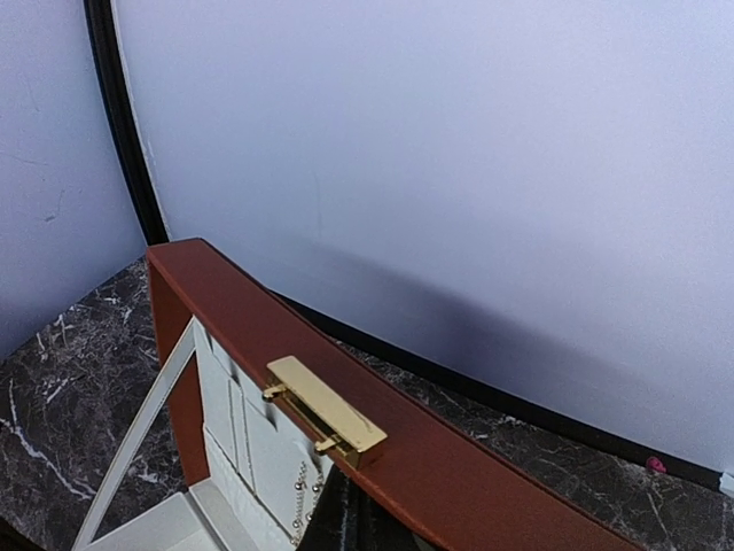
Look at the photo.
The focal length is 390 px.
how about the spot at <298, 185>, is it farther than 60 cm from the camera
nope
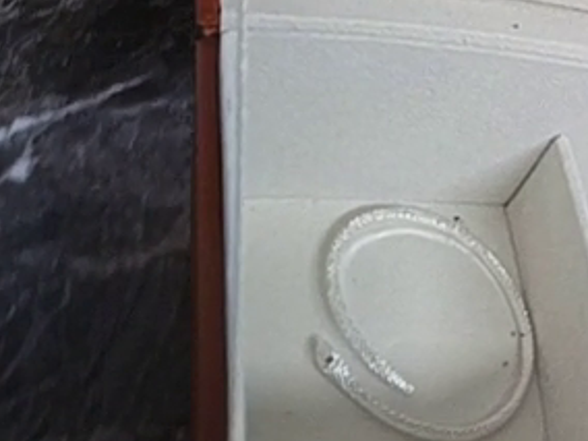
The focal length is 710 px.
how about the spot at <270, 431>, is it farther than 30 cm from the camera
nope
